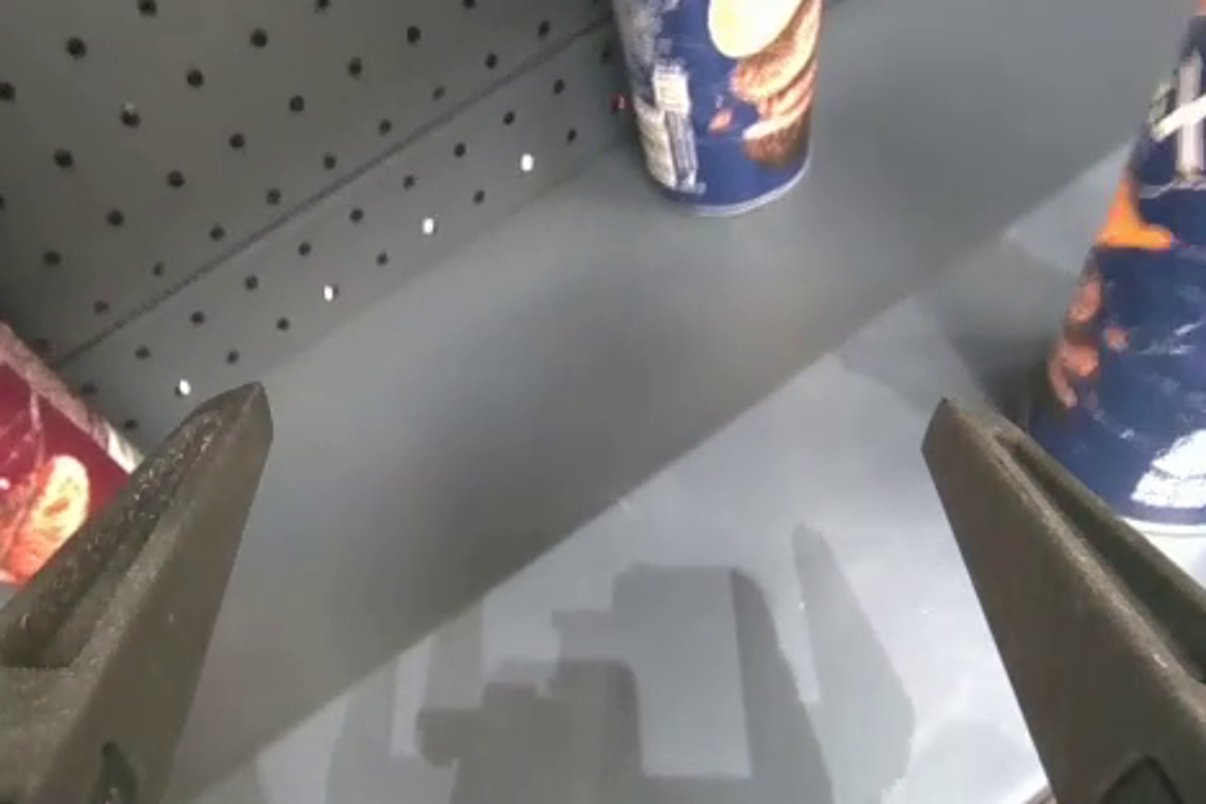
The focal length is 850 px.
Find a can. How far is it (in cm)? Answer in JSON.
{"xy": [717, 47], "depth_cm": 28.5}
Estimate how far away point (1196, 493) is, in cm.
22.2
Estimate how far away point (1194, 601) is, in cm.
8.7
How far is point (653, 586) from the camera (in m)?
0.269
